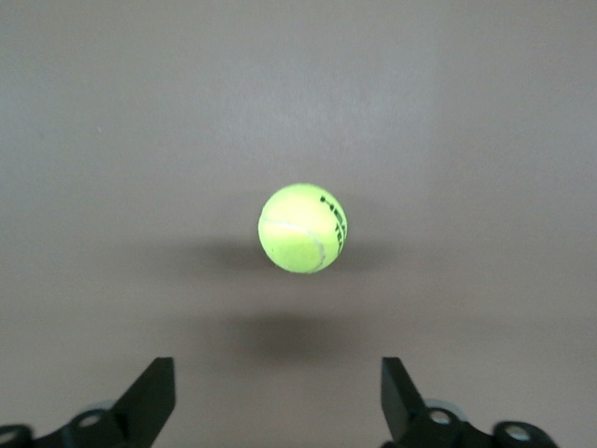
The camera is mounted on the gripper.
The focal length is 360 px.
The depth of the surface at (x=67, y=355) is 307mm.
The depth of the surface at (x=177, y=361) is 311mm.
The depth of the surface at (x=507, y=369) is 320mm.
The depth of the surface at (x=19, y=96) is 280mm.
The depth of the surface at (x=468, y=409) is 324mm.
The depth of the surface at (x=504, y=78) is 288mm.
The depth of the surface at (x=184, y=344) is 309mm.
